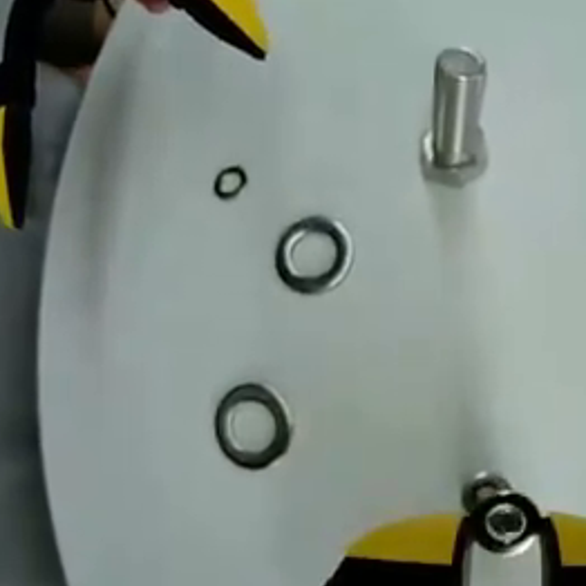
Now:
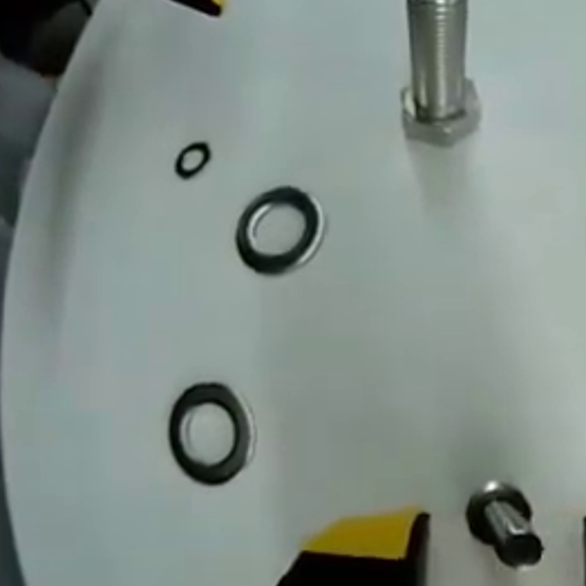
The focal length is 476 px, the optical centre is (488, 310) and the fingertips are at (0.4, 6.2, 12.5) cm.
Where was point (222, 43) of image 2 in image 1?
[254, 68]
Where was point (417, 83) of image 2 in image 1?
[436, 133]
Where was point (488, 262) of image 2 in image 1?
[490, 291]
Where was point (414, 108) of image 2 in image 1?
[432, 153]
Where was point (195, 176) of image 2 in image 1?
[233, 198]
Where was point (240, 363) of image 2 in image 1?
[278, 367]
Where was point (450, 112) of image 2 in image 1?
[463, 160]
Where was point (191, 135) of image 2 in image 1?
[227, 159]
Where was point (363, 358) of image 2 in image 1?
[385, 370]
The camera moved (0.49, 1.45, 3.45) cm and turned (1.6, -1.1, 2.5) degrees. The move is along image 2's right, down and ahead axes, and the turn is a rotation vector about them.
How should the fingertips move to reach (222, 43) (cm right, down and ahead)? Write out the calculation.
In image 1: (254, 68)
Lens distortion: too large to triangulate
Depth by eye ≈ 19.4 cm
Right of the camera ≈ -14.1 cm
Down from the camera ≈ -14.1 cm
From the fingertips = (right, down, depth) - fingertips = (-14.1, -14.1, 19.4) - (0.4, 6.2, 12.5) = (-14.5, -20.3, 6.9) cm
Between the fingers? no
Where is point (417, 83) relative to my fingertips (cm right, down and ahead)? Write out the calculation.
In image 1: (436, 133)
Lens distortion: too large to triangulate
Depth by eye ≈ 15.9 cm
Right of the camera ≈ -2.6 cm
Down from the camera ≈ -8.3 cm
From the fingertips = (right, down, depth) - fingertips = (-2.6, -8.3, 15.9) - (0.4, 6.2, 12.5) = (-3.0, -14.5, 3.4) cm
Between the fingers? no
